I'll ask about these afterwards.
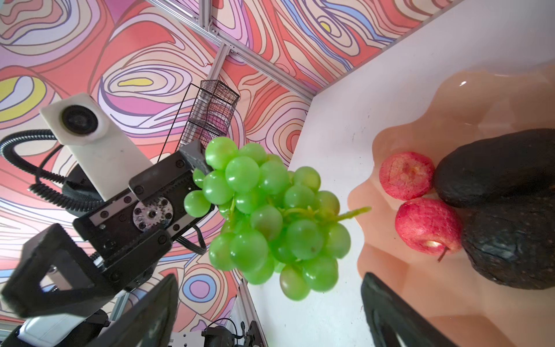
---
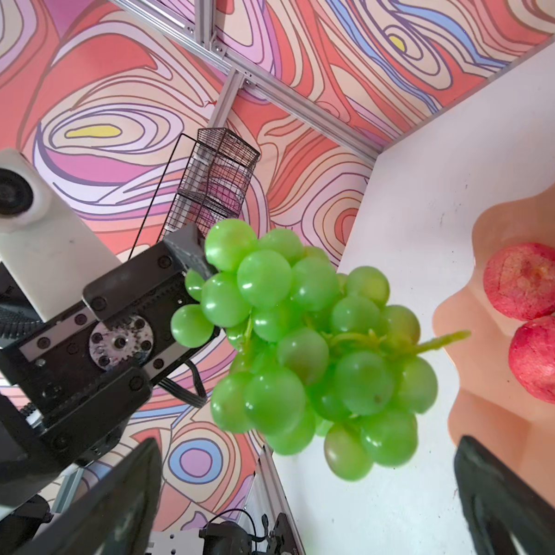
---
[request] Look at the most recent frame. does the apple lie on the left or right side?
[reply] right
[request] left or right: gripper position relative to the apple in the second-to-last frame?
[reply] left
